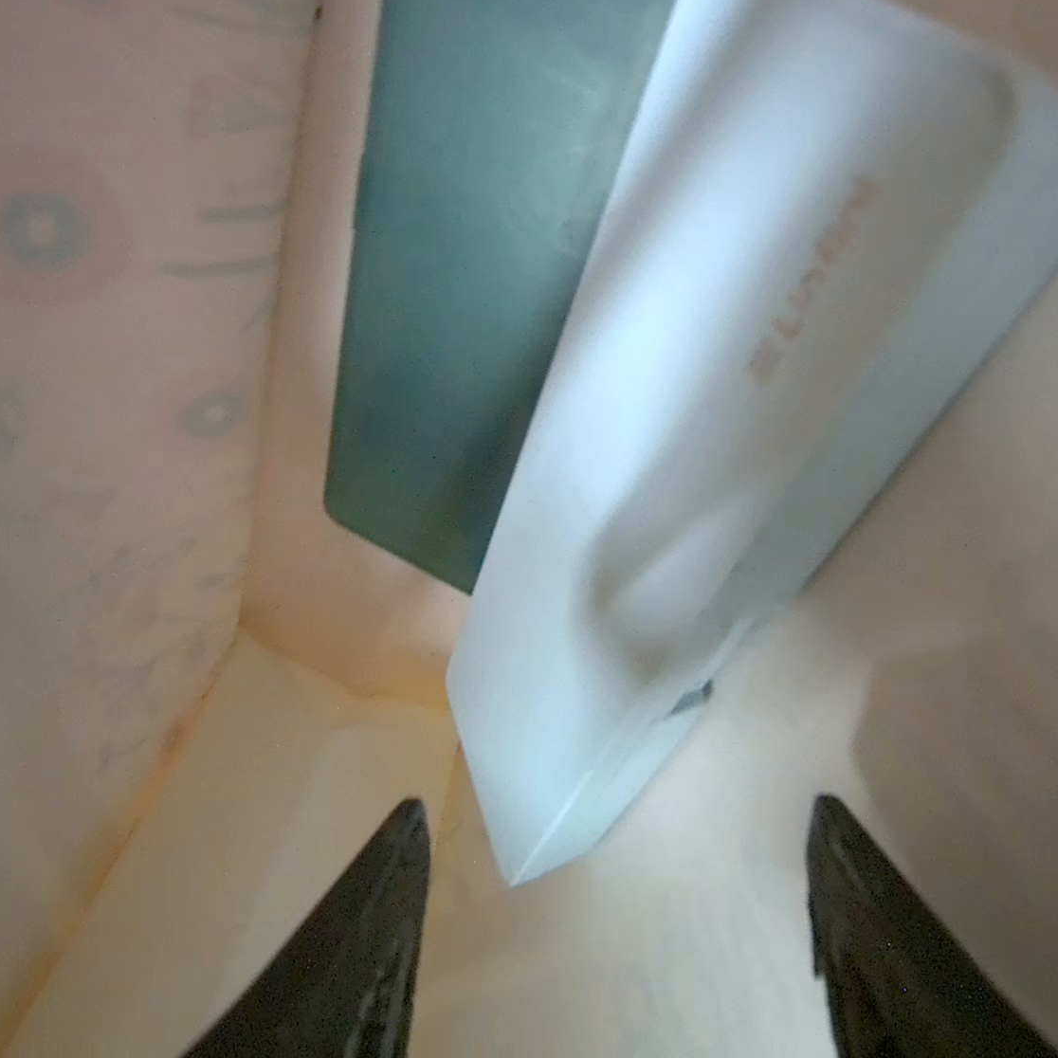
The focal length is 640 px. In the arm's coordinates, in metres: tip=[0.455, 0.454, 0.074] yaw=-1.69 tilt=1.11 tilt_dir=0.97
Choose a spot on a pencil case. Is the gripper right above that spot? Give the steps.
Pencil case: at (742, 392)
Spot straight below the gripper: (851, 760)
Error right in the image ≈ 0.003 m
Error up in the image ≈ 0.063 m
Image right, in the arm's axes = (cos(yaw), sin(yaw)) = (cos(-1.69), sin(-1.69)) = (-0.119, -0.993)
Image up, in the arm's axes = (-sin(yaw), cos(yaw)) = (0.993, -0.119)
Move = error right × image right + error up × image up = 0.003 × (-0.119, -0.993) + 0.063 × (0.993, -0.119) = (0.062, -0.010) m
Target = tip + move = (0.455, 0.454) + (0.062, -0.010) = (0.517, 0.444) m
Length of the move = √(0.062² + (-0.010)²) = 0.063 m
Lined up (within 0.02 m)? 0.063 ≥ 0.02, so no
